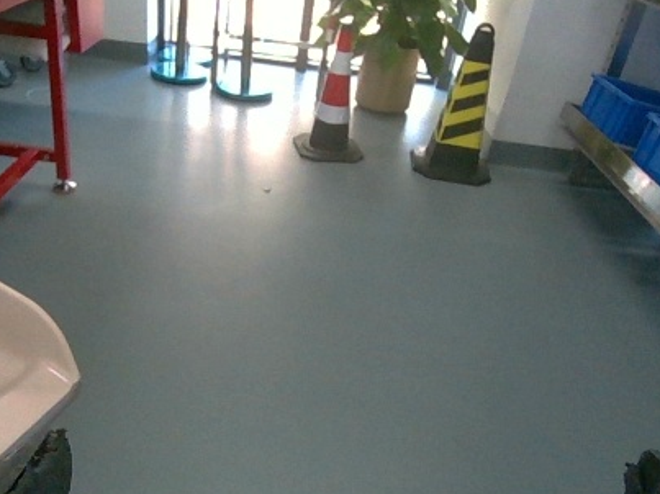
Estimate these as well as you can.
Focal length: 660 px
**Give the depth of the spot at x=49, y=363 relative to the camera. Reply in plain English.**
Roughly 28.1 cm.

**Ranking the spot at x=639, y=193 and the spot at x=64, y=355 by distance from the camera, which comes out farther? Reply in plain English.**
Looks like the spot at x=639, y=193.

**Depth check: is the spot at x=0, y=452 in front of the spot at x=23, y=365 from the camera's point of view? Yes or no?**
yes

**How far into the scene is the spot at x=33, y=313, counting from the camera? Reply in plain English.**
29.0 cm.

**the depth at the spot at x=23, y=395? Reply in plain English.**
About 26.5 cm.

